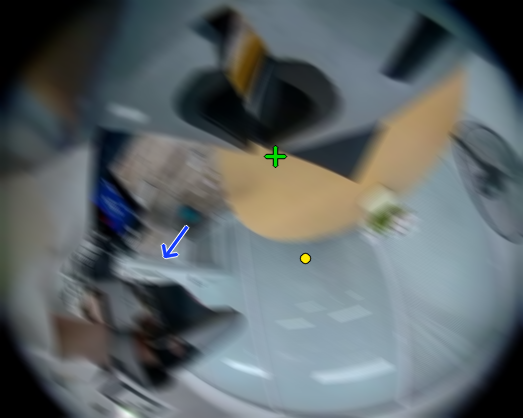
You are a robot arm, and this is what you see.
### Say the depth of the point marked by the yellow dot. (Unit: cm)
91.0 cm

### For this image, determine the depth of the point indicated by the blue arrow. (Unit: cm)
263.6 cm

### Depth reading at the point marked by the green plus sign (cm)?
19.9 cm

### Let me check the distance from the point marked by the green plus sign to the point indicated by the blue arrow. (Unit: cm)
369.5 cm

